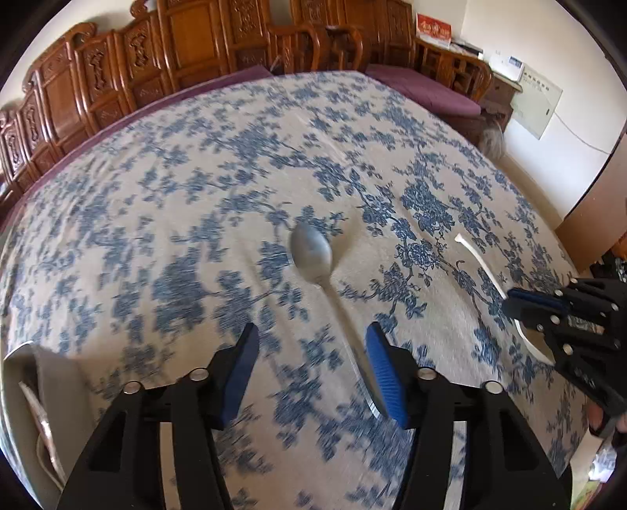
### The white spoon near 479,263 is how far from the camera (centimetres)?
Roughly 18 cm

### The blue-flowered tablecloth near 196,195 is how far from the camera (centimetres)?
Roughly 21 cm

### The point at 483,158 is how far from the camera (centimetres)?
Roughly 27 cm

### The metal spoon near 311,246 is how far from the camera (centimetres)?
Roughly 17 cm

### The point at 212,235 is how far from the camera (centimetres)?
Roughly 19 cm

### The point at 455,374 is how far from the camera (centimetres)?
Roughly 13 cm

